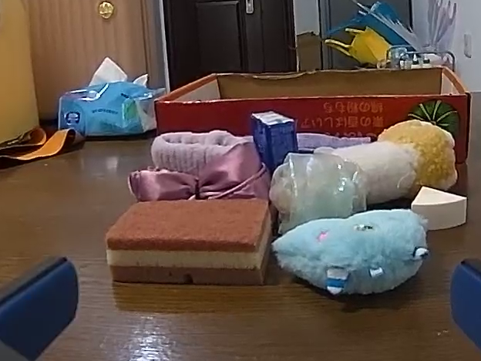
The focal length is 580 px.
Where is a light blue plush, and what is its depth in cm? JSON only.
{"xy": [370, 251], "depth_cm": 30.4}
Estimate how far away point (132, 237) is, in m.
0.346
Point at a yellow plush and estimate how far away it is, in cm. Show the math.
Location: (429, 140)
Edge pixels: (403, 122), (451, 186)
Span in pixels = √((451 - 403)² + (186 - 122)²) = 80 px
True span ≈ 6.8 cm
Distance = focal length × true span / span in pixels = 580 × 6.8 / 80 = 49.3 cm
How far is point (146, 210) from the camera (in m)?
0.391
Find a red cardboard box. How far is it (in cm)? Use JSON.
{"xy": [335, 102], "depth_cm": 57.1}
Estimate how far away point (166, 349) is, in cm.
27.5
